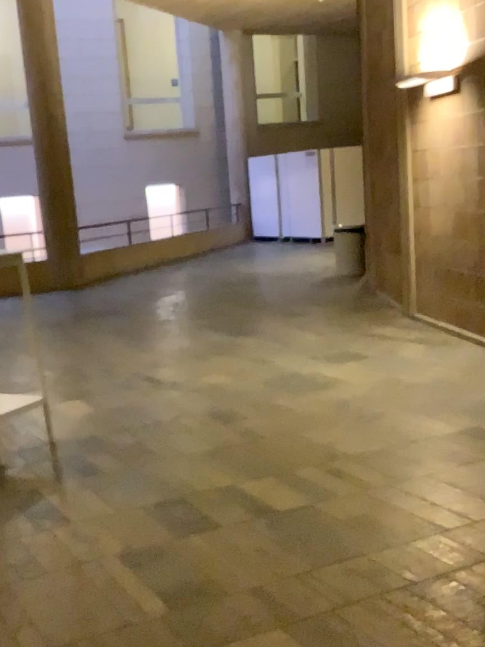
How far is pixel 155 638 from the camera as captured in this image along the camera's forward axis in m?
2.95

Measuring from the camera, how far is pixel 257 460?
4.74m

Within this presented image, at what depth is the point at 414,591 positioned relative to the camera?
318 cm

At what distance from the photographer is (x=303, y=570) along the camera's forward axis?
134 inches

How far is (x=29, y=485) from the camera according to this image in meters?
4.55

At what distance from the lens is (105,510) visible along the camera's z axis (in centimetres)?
415

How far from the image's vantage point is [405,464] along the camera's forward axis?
4518 millimetres

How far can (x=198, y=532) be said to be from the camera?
3.84 meters
